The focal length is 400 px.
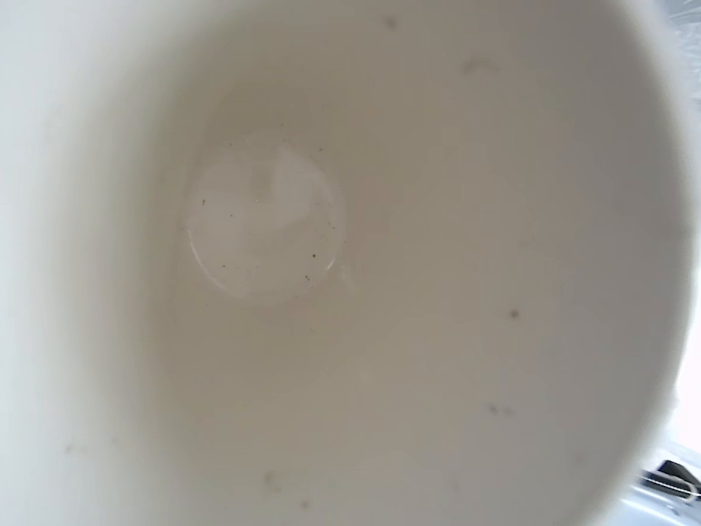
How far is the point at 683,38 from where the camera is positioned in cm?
75.8

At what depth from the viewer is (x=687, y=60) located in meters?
0.755

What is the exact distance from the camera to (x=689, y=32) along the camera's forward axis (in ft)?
2.487

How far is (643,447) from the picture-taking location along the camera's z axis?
0.056 metres

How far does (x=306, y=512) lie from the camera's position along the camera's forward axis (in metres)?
0.063
